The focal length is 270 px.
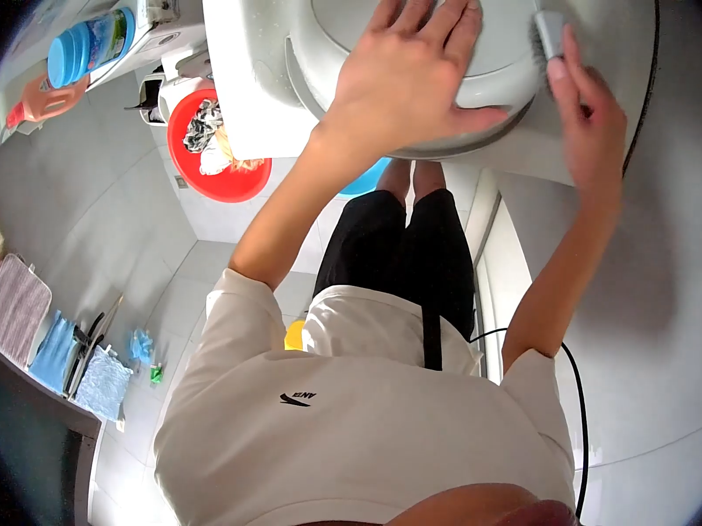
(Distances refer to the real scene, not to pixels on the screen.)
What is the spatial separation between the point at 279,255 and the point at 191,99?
57.8 cm

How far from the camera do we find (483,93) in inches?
6.79

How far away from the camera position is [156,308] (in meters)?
1.386

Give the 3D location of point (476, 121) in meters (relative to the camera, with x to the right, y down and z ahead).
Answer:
(0.103, -0.118, 0.184)

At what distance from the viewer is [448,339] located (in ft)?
1.414

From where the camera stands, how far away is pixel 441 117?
17.2cm

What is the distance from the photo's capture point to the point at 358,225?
642 mm

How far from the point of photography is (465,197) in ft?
3.732

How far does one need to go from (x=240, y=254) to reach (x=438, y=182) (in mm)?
639

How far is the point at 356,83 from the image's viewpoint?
16.3 cm

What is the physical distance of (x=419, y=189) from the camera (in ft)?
2.418

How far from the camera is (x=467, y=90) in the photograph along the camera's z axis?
6.63 inches

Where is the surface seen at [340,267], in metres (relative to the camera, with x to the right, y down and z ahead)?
(-0.020, 0.008, 0.528)

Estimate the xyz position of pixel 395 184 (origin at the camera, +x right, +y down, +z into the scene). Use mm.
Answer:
(128, -228, 762)
